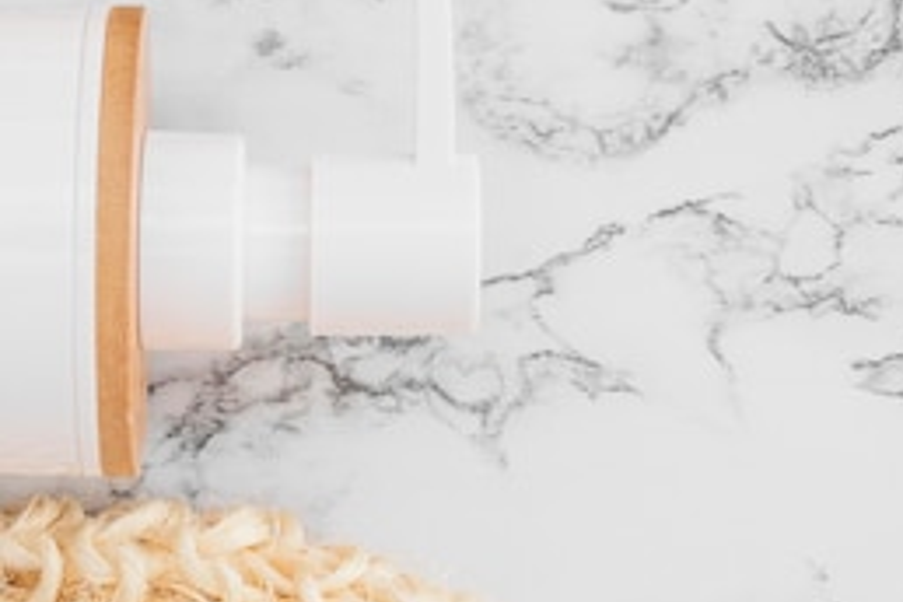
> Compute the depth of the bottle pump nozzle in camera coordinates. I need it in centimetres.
56.2 cm
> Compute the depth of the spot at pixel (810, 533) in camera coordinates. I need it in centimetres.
60.7 cm
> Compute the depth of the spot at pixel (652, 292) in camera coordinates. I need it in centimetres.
60.5 cm
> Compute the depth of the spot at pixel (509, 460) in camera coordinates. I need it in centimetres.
60.2 cm
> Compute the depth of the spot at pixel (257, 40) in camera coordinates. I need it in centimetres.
59.8 cm
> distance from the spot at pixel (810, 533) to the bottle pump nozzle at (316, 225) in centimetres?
9.8 cm
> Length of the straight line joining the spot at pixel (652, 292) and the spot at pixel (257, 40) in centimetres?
7.3 cm
